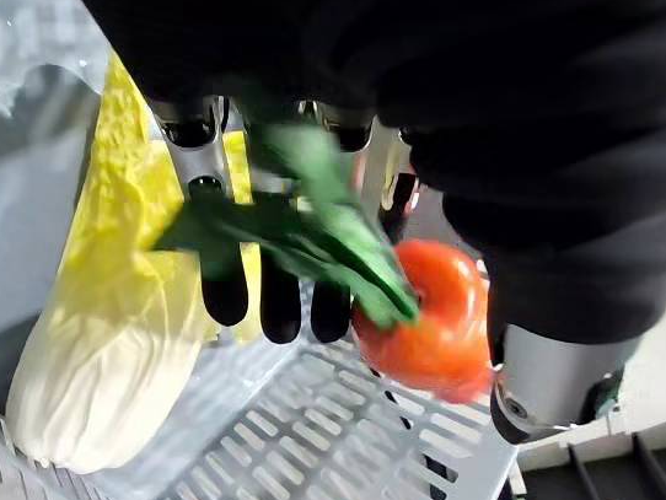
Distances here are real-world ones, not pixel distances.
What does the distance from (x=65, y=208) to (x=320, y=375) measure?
0.224 m

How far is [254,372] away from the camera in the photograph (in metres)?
0.321

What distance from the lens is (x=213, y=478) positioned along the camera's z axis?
0.277 metres

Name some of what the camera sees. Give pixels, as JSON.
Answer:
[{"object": "carrot", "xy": [435, 321]}]

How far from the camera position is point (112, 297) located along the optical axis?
7.64 inches

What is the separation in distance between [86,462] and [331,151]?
0.715 feet

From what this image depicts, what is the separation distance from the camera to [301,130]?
4.02 inches

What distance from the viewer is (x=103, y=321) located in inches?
7.54

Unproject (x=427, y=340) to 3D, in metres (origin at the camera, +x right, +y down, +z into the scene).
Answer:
(0.033, 0.032, 0.127)

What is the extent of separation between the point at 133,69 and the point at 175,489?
301mm

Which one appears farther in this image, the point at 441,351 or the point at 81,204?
the point at 81,204

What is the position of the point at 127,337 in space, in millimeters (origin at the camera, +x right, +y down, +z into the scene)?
(-105, 45, 194)

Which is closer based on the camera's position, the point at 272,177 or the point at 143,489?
the point at 272,177

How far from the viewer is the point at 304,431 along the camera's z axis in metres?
0.287

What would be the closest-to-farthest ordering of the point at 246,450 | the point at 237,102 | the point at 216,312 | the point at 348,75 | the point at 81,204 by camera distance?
the point at 348,75, the point at 237,102, the point at 216,312, the point at 81,204, the point at 246,450

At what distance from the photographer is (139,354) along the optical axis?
0.199 metres

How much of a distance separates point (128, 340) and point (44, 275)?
0.065 m

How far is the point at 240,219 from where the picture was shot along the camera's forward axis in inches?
4.78
